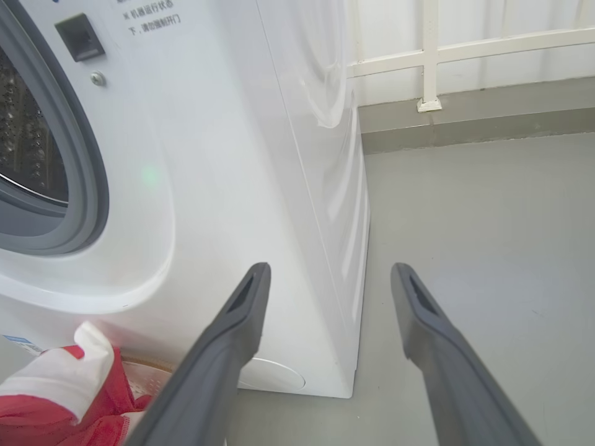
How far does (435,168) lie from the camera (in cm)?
73.3

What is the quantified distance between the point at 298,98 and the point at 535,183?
24.86 inches

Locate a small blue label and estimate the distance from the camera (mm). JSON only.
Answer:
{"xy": [17, 340], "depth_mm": 485}

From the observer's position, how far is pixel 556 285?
0.423 metres

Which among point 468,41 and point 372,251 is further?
point 468,41

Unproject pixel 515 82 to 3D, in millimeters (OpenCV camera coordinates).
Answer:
(631, -409, 808)

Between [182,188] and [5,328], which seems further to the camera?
[5,328]

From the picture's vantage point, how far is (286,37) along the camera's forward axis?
0.204 metres

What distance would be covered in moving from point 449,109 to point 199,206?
820 millimetres

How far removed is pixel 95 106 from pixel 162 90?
6.9 centimetres

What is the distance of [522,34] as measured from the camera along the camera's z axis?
686 millimetres

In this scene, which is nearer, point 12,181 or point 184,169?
point 184,169

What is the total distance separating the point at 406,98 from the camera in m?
0.843

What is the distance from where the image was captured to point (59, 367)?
31.9cm

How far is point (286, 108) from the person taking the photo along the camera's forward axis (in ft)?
0.651

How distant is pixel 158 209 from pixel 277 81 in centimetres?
12.8

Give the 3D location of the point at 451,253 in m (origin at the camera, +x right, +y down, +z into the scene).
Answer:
(0.277, 0.055, 0.523)

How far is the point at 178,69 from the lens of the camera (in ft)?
0.482
